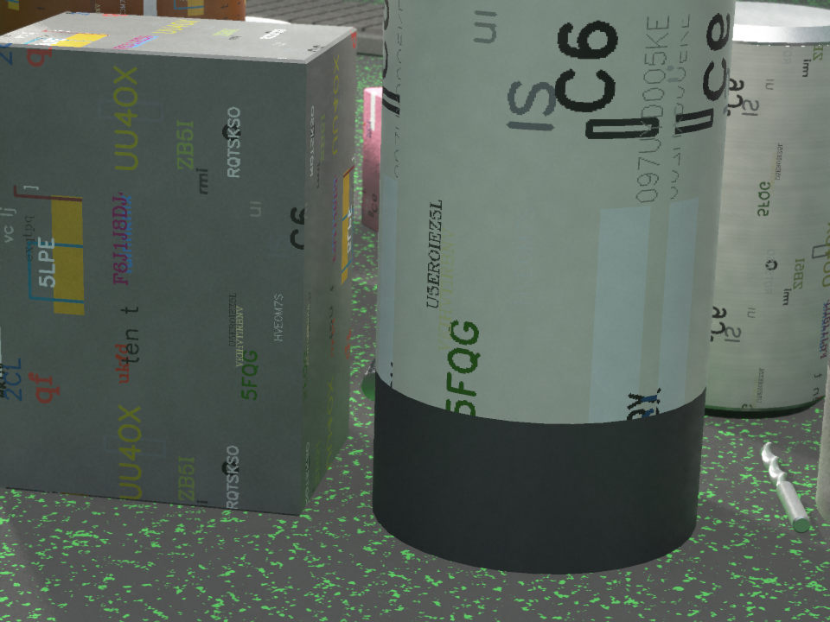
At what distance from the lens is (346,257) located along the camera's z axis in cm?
55.6

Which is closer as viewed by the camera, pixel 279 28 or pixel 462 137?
pixel 462 137

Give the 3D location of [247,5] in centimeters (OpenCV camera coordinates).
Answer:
(-11.8, -21.6, 138.1)

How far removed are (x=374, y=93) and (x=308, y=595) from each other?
14.76 inches

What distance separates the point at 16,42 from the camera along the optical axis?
50.0cm

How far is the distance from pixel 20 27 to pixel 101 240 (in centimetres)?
9.7

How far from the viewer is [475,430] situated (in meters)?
0.483

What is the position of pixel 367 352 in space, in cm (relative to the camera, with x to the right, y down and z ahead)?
(-1.6, 1.4, 66.2)

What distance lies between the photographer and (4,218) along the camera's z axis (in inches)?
20.14

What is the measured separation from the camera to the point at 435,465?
49.2 centimetres

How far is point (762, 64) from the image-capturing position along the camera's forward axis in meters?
0.573

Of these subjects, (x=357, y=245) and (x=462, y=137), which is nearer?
(x=462, y=137)

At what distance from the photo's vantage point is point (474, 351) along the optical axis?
478 millimetres

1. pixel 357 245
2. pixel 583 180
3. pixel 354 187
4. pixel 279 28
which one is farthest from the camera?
pixel 354 187

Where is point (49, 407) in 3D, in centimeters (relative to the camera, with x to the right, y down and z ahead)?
(-9.8, 2.6, 52.4)

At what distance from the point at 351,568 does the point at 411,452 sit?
0.033 m

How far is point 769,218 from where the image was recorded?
23.06 inches

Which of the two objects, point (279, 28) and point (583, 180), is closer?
point (583, 180)

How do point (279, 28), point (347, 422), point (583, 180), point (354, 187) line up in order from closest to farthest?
point (583, 180) → point (279, 28) → point (347, 422) → point (354, 187)

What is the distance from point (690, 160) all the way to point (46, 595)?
0.614 feet

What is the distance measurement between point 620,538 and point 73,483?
5.87 inches

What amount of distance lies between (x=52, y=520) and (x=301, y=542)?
67mm

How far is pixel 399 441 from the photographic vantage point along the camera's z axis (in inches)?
19.72
